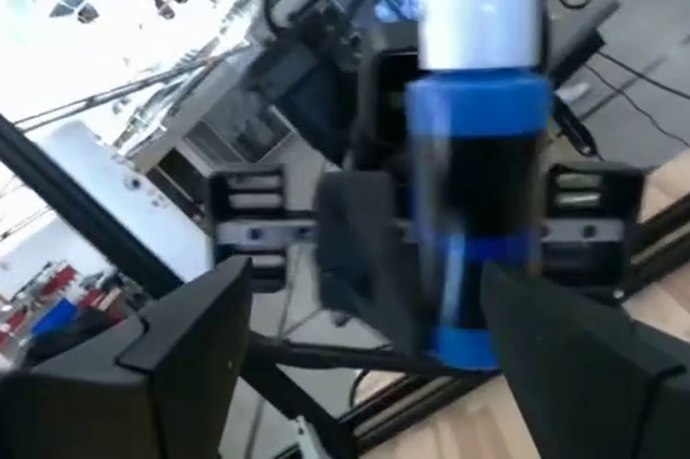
Query: Suppose the robot wants the bottle at (479, 102) dead centre in its view. Should it rotate the camera left or right?
1. right
2. left
Result: 1.
Query: Which border of the frame, left or right, lies furthest from the bottle at (479, 102)?
1. right
2. left
Result: 2.
Query: Turning the photo upside down by flipping it top to bottom, on which side would the white cap at (481, 2) appear, left or right?
1. left
2. right
Result: 2.
Query: After mirroring the image top-to-bottom, which would appear higher, the white cap at (481, 2) or the bottle at (479, 102)?
1. the bottle
2. the white cap
Result: 1.
